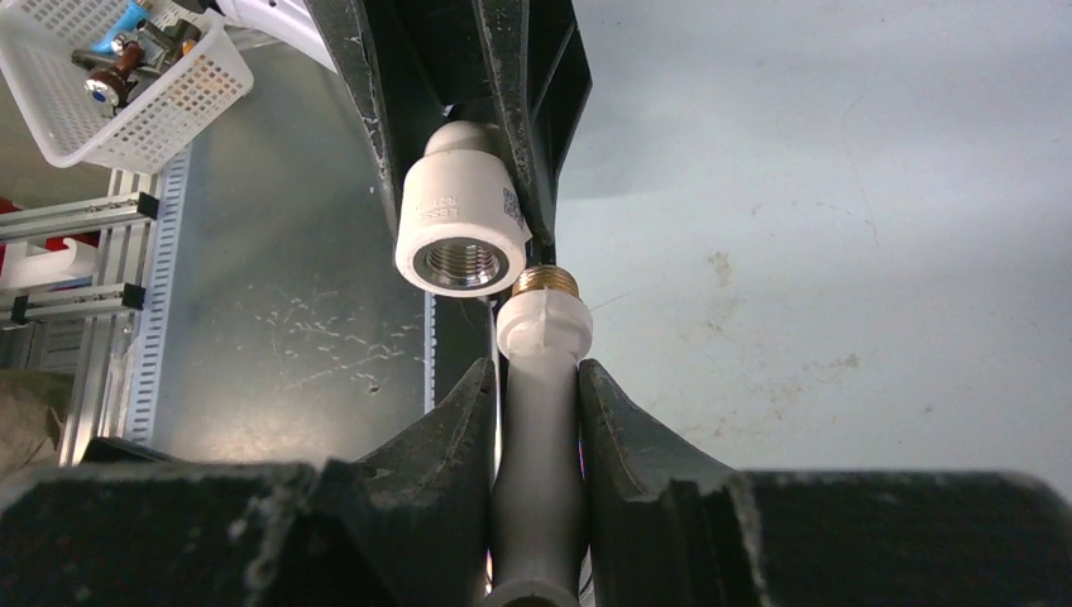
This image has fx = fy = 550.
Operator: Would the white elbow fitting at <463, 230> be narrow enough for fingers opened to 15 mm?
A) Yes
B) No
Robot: B
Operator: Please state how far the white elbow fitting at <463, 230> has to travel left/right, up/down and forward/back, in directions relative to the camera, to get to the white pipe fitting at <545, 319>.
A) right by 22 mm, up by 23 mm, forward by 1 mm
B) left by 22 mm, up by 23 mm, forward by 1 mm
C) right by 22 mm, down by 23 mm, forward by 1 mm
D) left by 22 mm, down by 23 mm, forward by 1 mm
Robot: C
